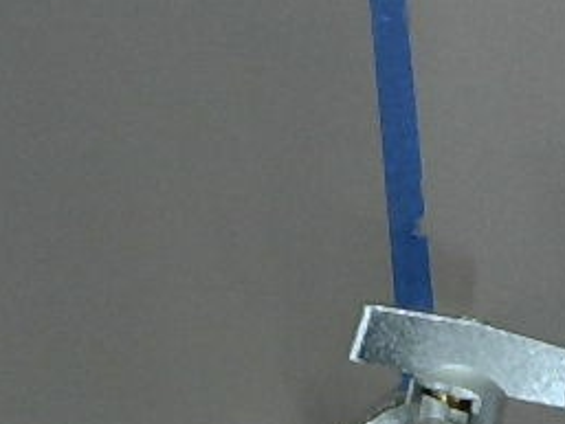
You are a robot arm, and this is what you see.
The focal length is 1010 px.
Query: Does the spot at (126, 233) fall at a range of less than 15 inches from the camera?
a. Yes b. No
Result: a
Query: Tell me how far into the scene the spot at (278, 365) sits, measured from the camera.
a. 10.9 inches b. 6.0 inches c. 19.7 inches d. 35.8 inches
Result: a
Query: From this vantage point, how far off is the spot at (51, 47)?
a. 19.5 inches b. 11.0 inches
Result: b
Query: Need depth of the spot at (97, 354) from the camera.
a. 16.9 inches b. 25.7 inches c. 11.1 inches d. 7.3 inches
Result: c
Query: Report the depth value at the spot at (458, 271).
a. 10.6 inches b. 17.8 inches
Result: a
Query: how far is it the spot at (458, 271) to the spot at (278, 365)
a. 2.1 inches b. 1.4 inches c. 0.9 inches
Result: a
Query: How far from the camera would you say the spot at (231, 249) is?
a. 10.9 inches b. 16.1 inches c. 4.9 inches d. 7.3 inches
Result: a
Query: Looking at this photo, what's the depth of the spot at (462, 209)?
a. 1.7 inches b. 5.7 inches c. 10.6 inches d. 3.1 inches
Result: c
